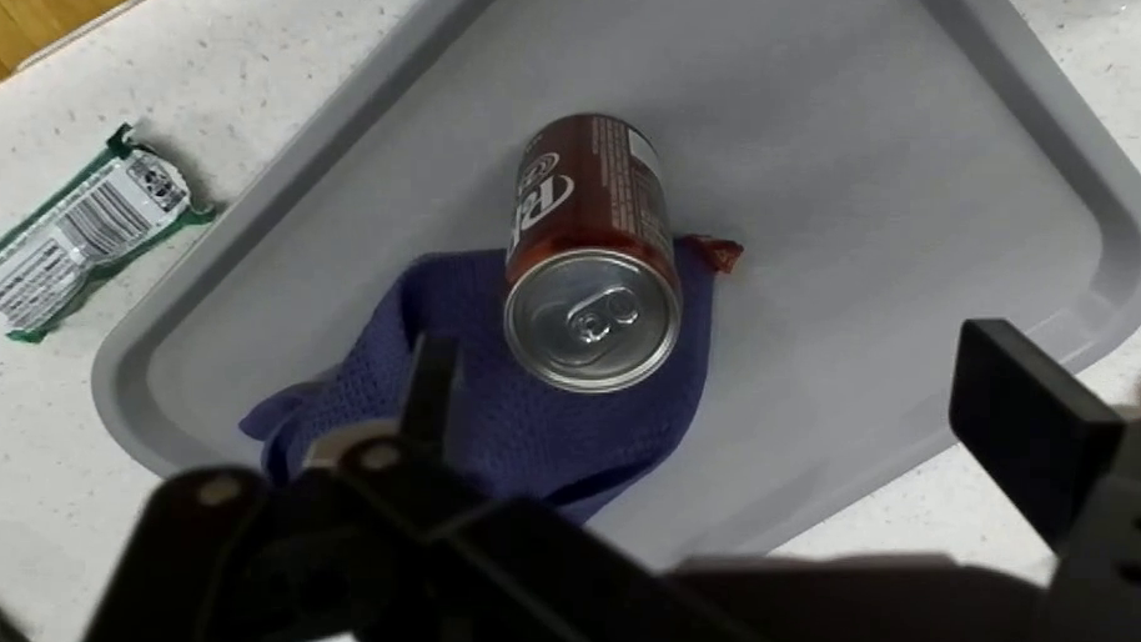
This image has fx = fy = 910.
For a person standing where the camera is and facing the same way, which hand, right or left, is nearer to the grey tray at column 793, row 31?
right
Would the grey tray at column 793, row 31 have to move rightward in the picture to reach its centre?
no
